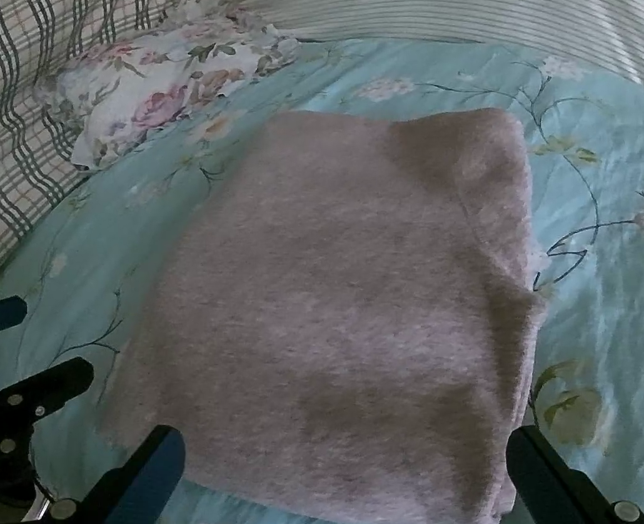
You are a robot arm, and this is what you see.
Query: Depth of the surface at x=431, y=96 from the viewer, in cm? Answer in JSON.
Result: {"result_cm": 40.8}
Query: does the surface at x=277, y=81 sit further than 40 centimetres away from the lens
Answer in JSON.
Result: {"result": true}
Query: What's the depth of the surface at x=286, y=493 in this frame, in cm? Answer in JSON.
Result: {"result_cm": 13.5}
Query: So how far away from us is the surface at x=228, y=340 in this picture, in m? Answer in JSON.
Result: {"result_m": 0.185}
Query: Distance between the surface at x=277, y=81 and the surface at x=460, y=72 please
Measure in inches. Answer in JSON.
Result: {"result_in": 10.7}
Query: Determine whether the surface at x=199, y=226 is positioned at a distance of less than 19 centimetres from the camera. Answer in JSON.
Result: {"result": false}
